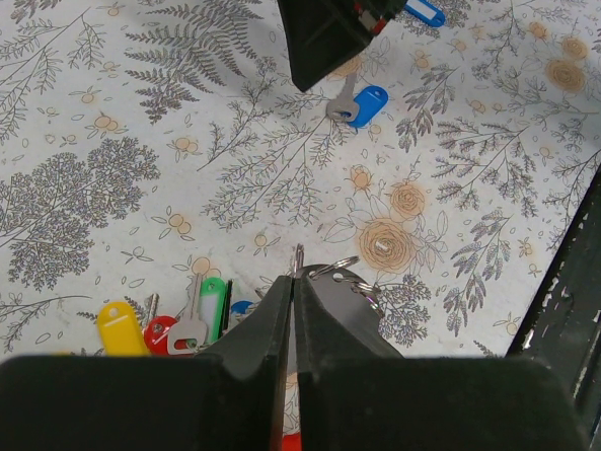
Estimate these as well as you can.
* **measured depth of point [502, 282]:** 28.1 cm
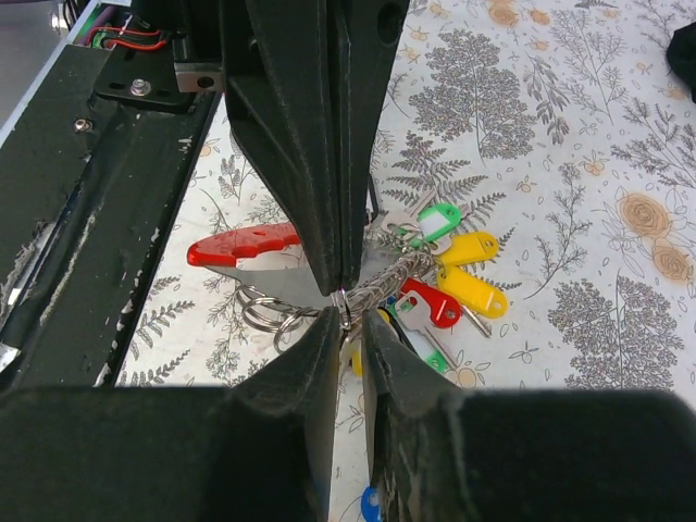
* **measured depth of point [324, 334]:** 11.5 cm
